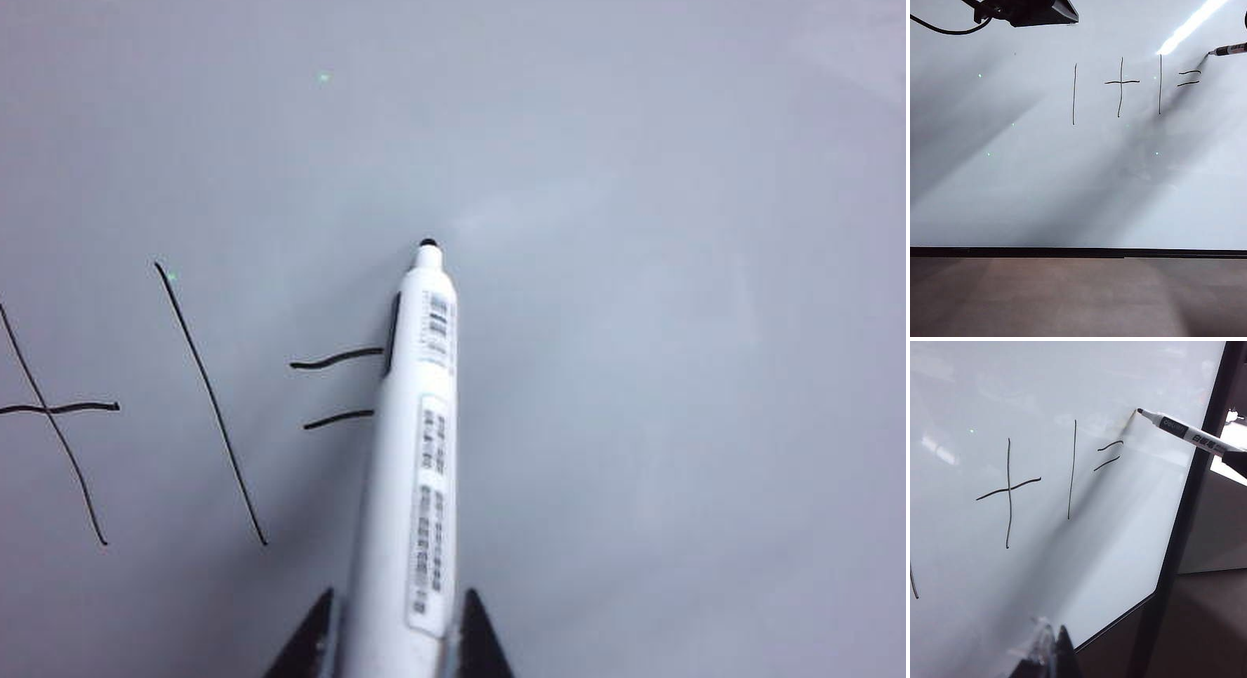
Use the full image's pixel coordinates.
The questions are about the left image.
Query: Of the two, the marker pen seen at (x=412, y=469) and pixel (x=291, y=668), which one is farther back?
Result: My answer is the marker pen seen at (x=412, y=469).
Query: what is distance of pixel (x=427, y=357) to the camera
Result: Around 0.135 meters.
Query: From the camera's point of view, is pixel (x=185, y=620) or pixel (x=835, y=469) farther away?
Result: I'd go with pixel (x=185, y=620).
